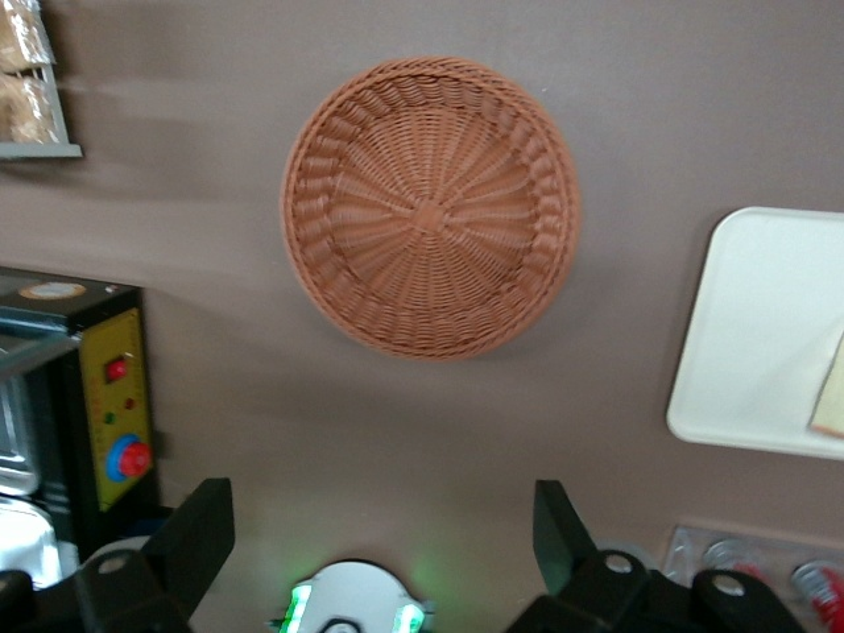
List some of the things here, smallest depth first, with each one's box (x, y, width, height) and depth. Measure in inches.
1. brown wicker basket: [282, 57, 298, 303]; 21.1 in
2. white tray: [667, 207, 177, 252]; 21.4 in
3. black yellow toaster oven: [0, 268, 158, 319]; 22.3 in

